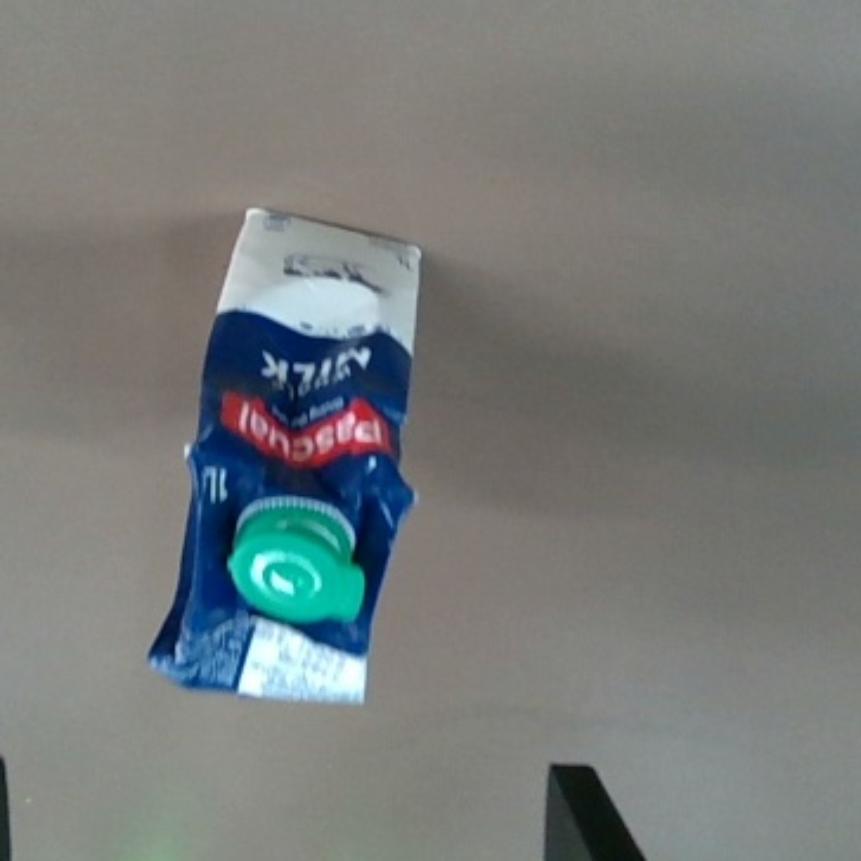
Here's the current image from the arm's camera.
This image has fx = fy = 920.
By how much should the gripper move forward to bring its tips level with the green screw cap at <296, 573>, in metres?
0.071 metres

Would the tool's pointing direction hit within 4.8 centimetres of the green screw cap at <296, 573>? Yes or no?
Yes

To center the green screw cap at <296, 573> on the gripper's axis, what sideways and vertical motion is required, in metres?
Left by 0.001 metres, up by 0.021 metres

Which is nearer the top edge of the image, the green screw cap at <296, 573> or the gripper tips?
The green screw cap at <296, 573>

